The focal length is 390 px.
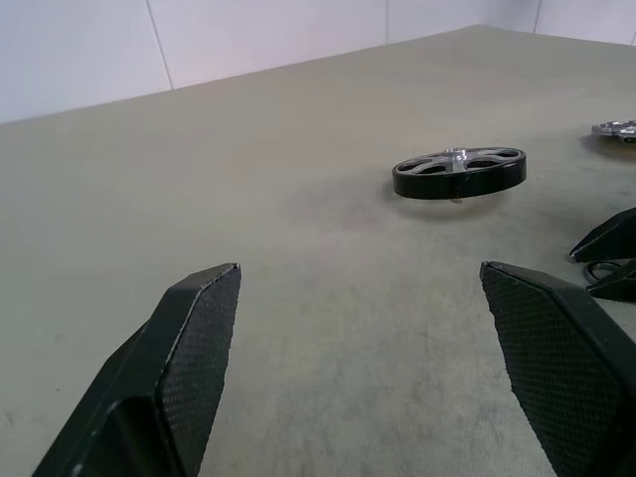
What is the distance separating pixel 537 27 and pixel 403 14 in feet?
1.30

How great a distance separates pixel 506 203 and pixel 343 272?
0.12 meters

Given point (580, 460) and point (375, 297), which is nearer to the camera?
point (580, 460)

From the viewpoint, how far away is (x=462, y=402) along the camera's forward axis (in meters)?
0.14

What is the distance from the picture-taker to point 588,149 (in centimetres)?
29.2

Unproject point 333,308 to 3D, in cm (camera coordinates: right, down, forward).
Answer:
(0.6, 3.1, 17.7)

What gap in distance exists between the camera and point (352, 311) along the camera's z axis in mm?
175

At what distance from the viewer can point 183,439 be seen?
65mm

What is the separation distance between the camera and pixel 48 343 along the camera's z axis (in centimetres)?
17.1

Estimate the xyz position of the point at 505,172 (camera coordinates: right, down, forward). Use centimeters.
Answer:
(10.2, -3.7, 21.2)

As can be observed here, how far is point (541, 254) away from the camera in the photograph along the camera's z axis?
198 mm

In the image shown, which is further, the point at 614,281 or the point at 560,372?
the point at 614,281

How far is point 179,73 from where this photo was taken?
23.62 inches

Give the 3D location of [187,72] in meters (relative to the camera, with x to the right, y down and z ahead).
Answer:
(-0.207, -0.264, 0.604)

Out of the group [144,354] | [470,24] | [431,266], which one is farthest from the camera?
[470,24]

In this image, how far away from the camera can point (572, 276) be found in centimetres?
18.5

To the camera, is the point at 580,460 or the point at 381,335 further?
the point at 381,335

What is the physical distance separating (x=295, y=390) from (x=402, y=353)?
4.4 cm

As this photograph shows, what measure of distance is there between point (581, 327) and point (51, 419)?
0.17m

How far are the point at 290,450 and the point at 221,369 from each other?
5.9 cm

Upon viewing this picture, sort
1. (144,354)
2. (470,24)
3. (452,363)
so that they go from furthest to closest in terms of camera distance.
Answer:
(470,24), (452,363), (144,354)

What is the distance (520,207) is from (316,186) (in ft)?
0.43

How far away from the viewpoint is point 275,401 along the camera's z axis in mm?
142
